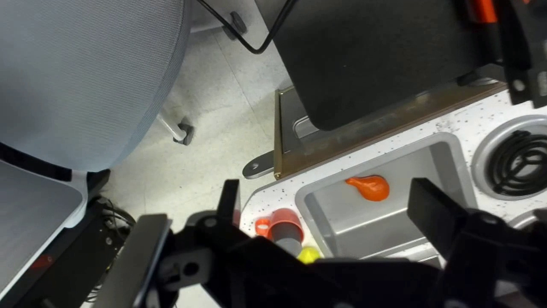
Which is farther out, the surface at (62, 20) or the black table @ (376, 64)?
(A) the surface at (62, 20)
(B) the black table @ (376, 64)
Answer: (A) the surface at (62, 20)
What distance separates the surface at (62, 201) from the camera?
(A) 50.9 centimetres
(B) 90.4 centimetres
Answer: (A) 50.9 centimetres
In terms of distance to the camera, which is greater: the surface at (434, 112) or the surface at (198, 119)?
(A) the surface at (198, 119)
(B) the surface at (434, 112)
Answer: (A) the surface at (198, 119)
